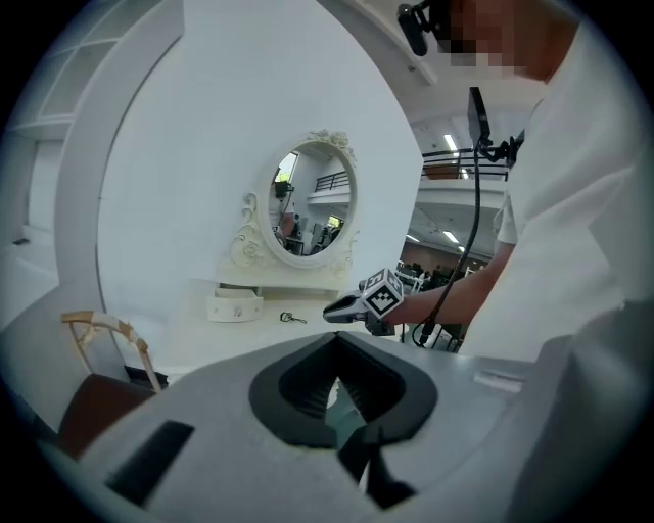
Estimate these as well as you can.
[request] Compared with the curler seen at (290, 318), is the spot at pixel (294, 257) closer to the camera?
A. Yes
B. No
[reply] B
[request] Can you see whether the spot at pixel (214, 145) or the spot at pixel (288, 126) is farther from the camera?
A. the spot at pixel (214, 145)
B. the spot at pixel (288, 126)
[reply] B
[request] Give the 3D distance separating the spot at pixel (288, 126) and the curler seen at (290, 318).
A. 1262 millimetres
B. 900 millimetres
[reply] B
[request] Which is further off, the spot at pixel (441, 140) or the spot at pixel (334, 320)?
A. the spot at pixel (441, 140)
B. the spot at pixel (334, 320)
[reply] A
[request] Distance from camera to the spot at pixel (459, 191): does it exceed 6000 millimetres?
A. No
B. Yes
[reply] A
